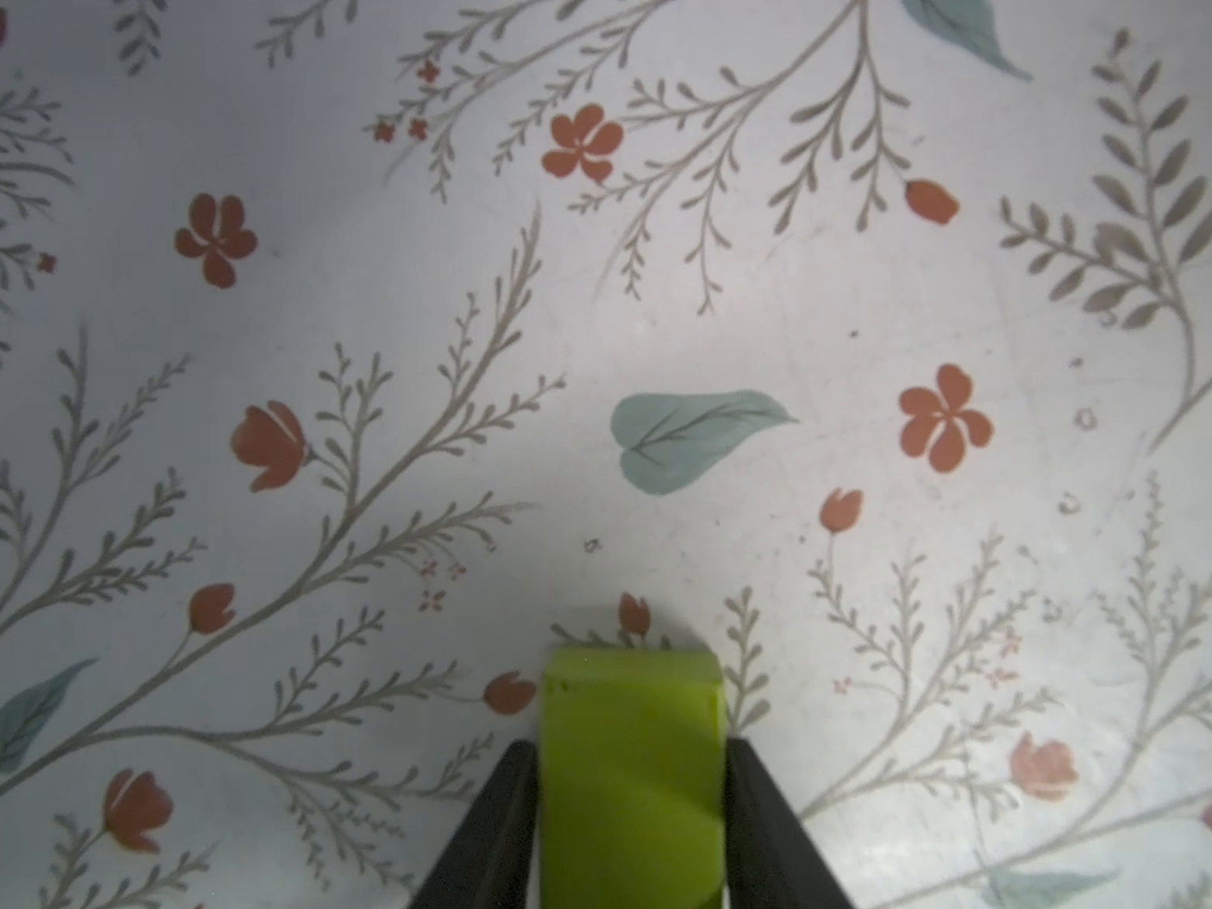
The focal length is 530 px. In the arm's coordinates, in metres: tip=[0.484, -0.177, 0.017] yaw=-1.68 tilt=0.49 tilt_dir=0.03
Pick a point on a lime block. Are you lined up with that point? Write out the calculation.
Lime block: at (632, 813)
Where the gripper would land: (622, 766)
Error right in the picture ≈ 0.002 m
Error up in the picture ≈ -0.001 m
Picture right, in the arm's axes = (cos(yaw), sin(yaw)) = (cos(-1.68), sin(-1.68)) = (-0.109, -0.994)
Picture up, in the arm's axes = (-sin(yaw), cos(yaw)) = (0.994, -0.109)
Move = error right × picture right + error up × picture up = 0.002 × (-0.109, -0.994) + (-0.001) × (0.994, -0.109) = (-0.001, -0.002) m
Target = tip + move = (0.484, -0.177) + (-0.001, -0.002) = (0.483, -0.179) m
Distance to move = √((-0.001)² + (-0.002)²) = 0.002 m
Lined up (within 0.02 m)? 0.002 < 0.02, so yes
